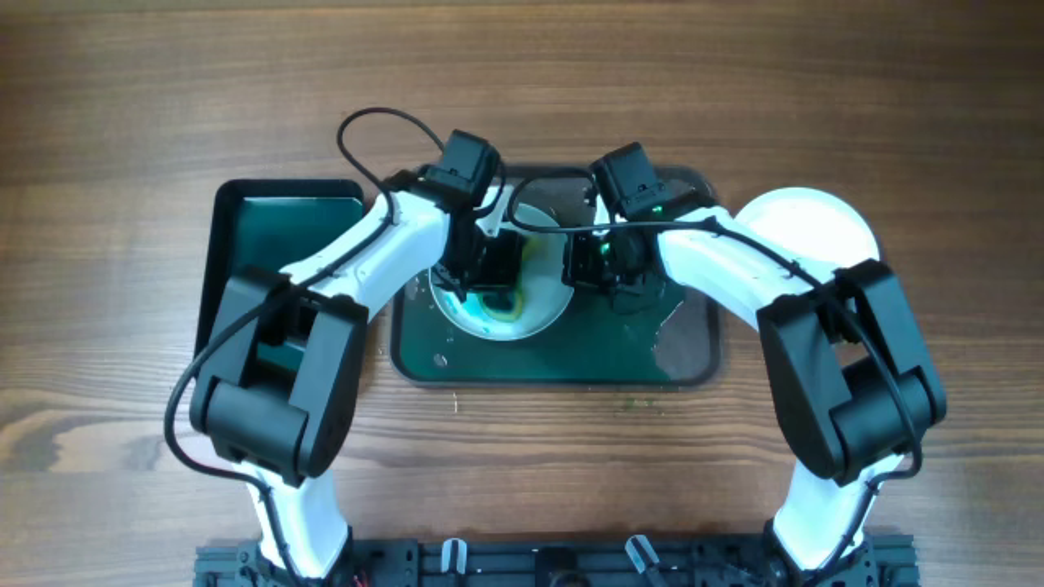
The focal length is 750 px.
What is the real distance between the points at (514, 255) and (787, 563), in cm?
40.8
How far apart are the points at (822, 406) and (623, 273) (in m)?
0.347
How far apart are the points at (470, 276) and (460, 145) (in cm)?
15.0
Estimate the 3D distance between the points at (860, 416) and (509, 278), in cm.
41.5
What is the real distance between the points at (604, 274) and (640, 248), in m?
0.145
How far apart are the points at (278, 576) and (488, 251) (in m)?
0.378
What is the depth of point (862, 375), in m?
0.498
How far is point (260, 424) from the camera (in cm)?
48.5
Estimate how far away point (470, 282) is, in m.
0.828
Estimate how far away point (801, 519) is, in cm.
63.1
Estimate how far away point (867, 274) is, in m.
0.492
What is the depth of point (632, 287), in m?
0.854
